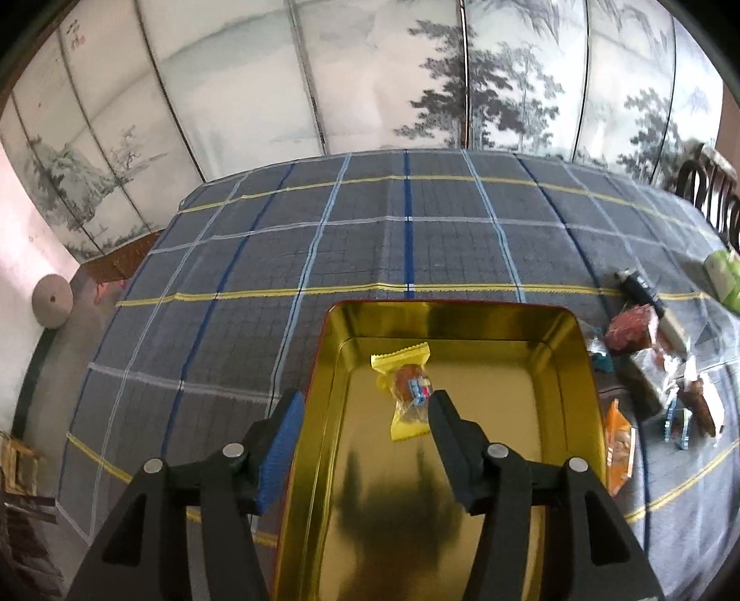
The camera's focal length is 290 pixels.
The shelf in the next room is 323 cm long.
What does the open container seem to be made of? It seems to be made of shiny, gold-coloured metal.
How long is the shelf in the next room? The shelf in the next room is 323 cm long.
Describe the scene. A two-part gripper reaches over a table covered with a checked cloth, where a shiny open container holds a single wrapped snack. More wrapped items lie in a pile to the right. Painted panels stand behind the table, and some wooden furniture is partly visible at the sides.
Would you say the yellow wrapper at (407, 393) sits under 7 cm away from the camera? no
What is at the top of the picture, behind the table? It is a row of panels painted with trees and misty scenery.
